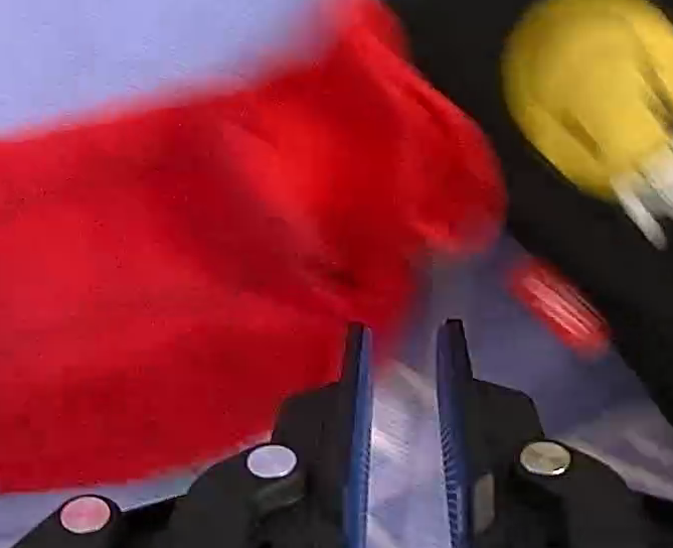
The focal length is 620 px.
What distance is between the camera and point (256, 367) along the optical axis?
0.195 m

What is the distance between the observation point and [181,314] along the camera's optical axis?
204 mm

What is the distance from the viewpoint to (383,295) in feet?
0.599

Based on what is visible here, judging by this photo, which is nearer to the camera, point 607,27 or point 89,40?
point 607,27

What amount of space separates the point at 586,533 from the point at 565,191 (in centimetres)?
9.6

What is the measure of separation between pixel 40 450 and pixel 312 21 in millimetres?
188

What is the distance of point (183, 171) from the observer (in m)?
0.204

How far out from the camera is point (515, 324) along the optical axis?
0.174 meters

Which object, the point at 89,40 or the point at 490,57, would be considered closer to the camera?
the point at 490,57

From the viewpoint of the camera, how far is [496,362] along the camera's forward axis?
175 millimetres

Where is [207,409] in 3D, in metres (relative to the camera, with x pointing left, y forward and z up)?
(0.043, 0.199, -0.045)

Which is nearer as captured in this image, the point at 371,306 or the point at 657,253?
the point at 657,253

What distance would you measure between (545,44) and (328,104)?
68 millimetres

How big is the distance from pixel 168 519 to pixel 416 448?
11.7 centimetres

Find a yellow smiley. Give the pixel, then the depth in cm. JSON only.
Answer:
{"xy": [593, 74], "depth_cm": 12.8}

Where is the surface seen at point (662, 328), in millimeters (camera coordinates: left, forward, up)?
(-78, 136, -15)

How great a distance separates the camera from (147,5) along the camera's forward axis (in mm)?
215

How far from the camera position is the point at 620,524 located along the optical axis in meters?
0.063

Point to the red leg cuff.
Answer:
(377, 133)
